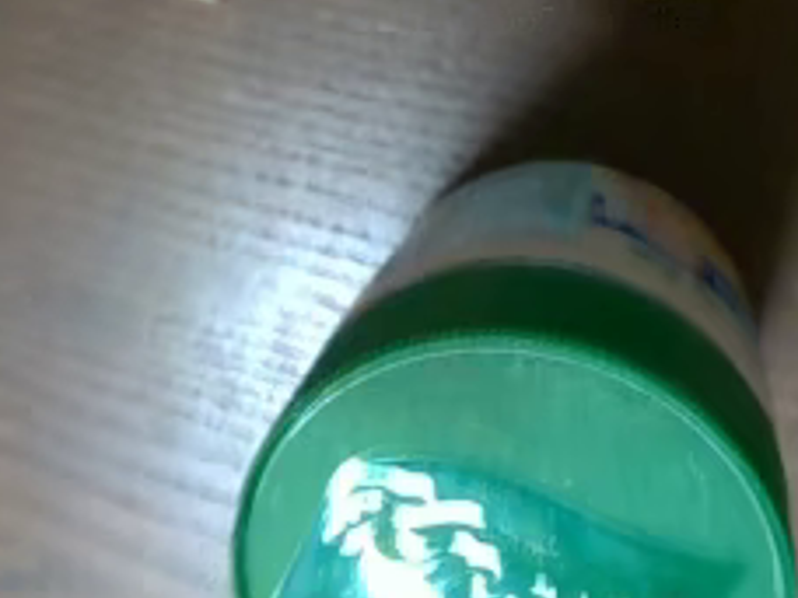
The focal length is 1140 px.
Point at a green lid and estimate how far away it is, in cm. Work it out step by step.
Pixel: (516, 568)
Edges: (236, 549), (789, 549)
Span in pixels = 789 − 236 = 553 px
Real span ≈ 6.2 cm
Depth = focal length × real span ÷ span in pixels = 1140 × 6.2 ÷ 553 = 12.8 cm
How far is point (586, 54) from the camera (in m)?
0.20
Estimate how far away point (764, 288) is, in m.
0.20
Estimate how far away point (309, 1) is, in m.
0.20
